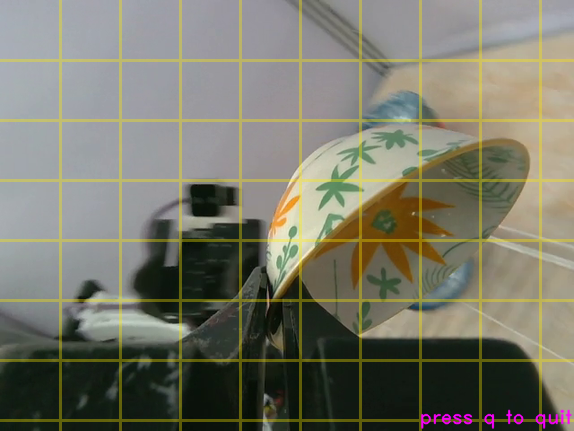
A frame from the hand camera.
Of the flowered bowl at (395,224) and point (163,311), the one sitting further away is point (163,311).
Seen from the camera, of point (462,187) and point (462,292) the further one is point (462,292).
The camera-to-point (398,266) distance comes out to 18 cm.
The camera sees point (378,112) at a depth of 60 cm.
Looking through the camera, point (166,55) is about 77 cm away.
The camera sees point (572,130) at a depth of 44 cm.
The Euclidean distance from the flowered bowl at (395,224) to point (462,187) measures 4 cm.
